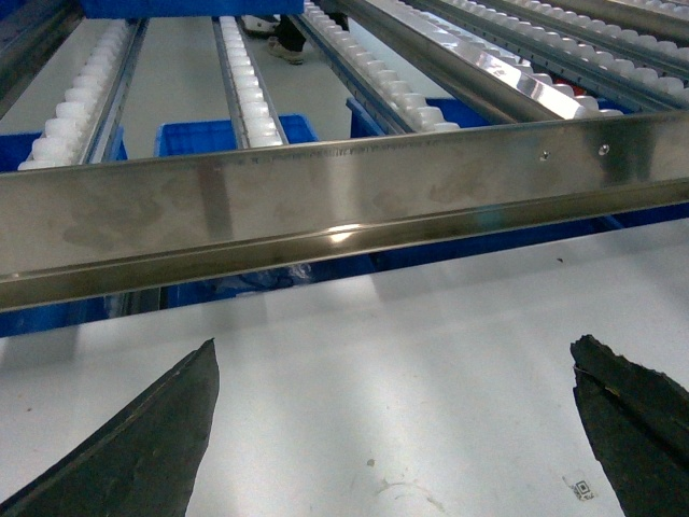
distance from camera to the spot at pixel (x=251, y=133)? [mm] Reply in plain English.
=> Looks like 360 mm.
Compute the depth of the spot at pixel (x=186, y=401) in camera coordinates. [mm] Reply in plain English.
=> The camera is 86 mm from the spot at pixel (x=186, y=401).
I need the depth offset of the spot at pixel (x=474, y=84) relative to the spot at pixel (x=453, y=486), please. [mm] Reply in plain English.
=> About 156 mm further away.
